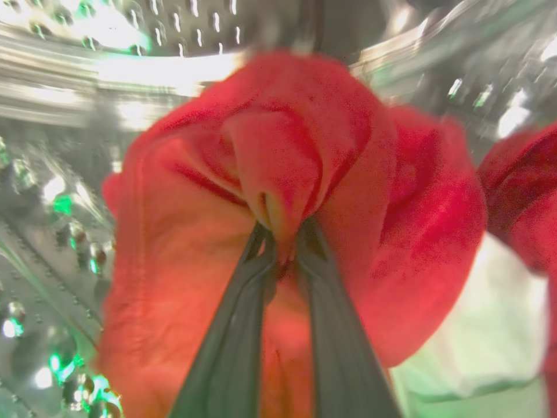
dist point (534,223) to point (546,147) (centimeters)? 4.4 cm
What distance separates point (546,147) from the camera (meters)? 0.140 m
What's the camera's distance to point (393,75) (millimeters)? 233 mm
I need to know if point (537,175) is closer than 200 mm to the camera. yes
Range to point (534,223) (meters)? 0.130 m
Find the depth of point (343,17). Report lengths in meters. 0.203 m
